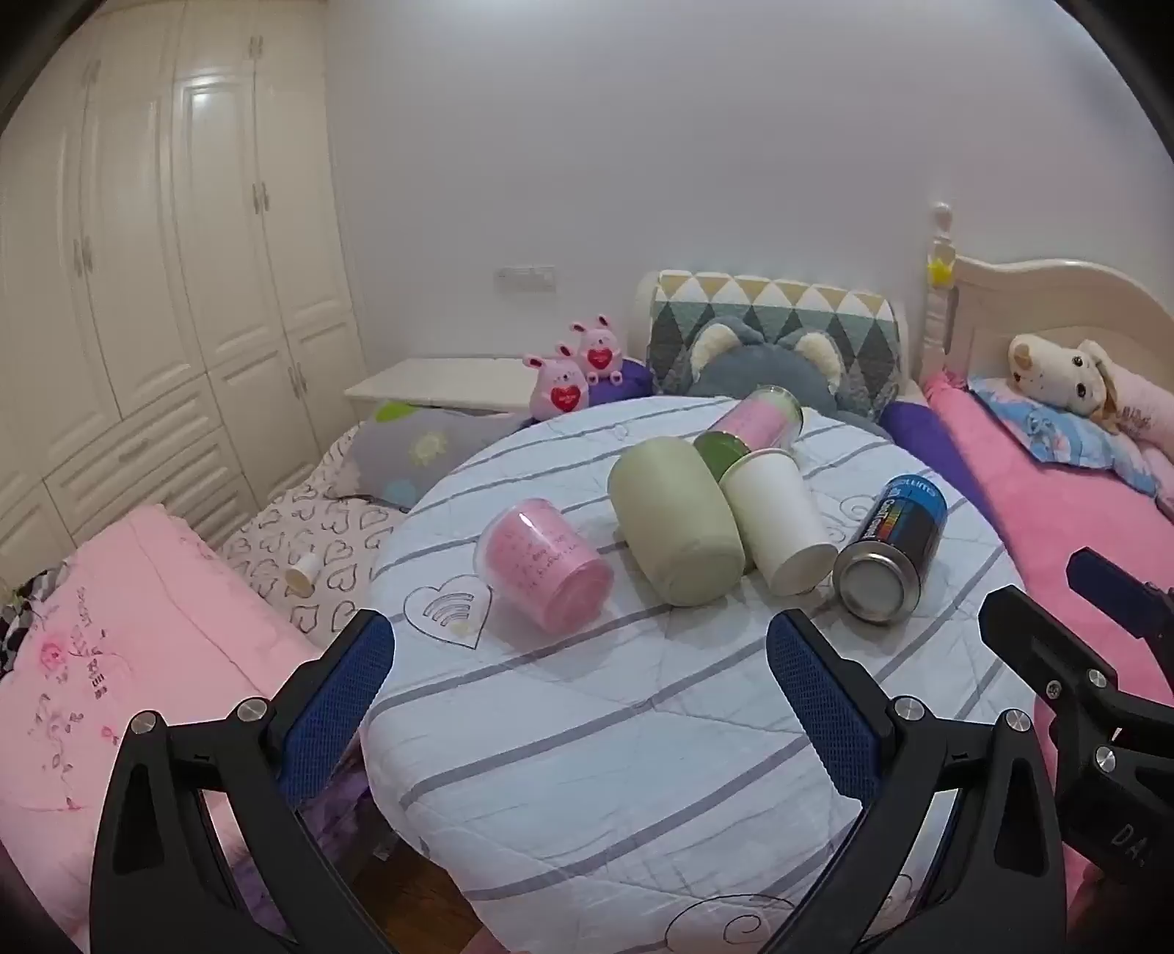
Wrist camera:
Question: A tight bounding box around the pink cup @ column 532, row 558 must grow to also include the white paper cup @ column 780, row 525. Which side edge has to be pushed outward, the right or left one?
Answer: Right

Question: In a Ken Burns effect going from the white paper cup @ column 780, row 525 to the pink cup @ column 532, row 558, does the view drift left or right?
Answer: Left

